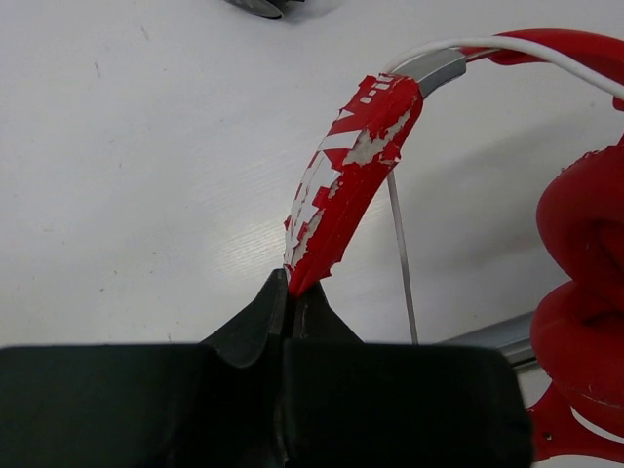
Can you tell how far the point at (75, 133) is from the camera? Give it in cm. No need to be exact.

Around 40 cm

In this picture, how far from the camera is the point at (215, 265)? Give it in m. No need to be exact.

Around 0.37 m

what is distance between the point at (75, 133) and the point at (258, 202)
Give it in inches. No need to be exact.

Around 9 in

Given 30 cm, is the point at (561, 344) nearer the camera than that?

Yes

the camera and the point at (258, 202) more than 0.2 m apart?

Yes

